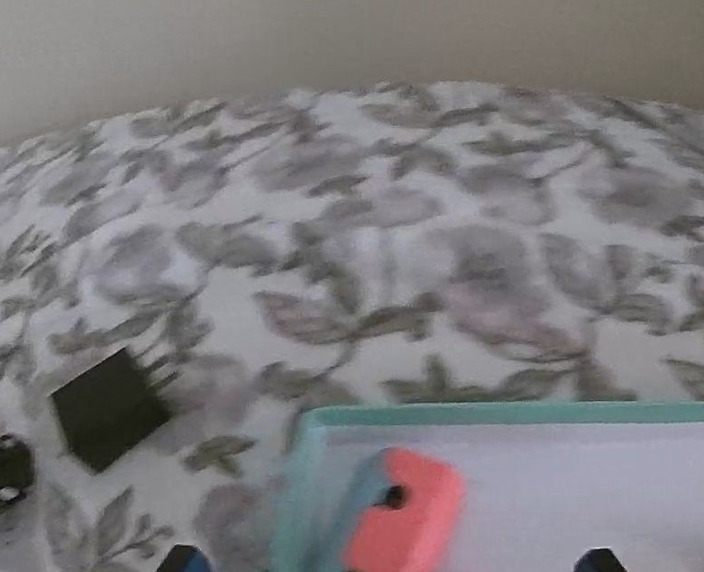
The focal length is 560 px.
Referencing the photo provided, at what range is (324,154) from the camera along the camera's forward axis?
37.3 cm

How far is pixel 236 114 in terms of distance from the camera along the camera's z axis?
432 mm

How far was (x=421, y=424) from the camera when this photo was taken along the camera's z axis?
0.218 metres

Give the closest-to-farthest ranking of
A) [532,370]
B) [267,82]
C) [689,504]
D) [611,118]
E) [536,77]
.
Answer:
1. [689,504]
2. [532,370]
3. [611,118]
4. [536,77]
5. [267,82]

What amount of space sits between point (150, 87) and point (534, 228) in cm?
38.6

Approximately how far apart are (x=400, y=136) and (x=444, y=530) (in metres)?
0.268

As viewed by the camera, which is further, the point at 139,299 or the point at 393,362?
the point at 139,299

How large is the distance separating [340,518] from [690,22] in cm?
44.8

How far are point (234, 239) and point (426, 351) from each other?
130mm

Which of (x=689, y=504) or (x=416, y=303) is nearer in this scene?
(x=689, y=504)

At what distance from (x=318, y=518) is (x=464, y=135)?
0.268m

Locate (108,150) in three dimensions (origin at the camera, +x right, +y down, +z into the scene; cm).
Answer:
(-20.9, -12.5, 44.2)

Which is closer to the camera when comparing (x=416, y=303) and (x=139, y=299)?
(x=416, y=303)

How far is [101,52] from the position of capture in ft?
1.529

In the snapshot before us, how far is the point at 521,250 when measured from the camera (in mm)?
279

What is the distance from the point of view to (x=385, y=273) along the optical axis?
11.55 inches

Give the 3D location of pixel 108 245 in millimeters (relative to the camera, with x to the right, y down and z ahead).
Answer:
(-165, -33, 353)

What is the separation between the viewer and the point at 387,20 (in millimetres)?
420

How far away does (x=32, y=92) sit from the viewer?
19.64 inches

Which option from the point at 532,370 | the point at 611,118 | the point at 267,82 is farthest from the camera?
the point at 267,82

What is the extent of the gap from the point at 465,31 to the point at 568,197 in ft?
0.621

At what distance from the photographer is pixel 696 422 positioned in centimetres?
20.1

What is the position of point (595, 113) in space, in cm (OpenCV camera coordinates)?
(17.5, -13.6, 37.2)
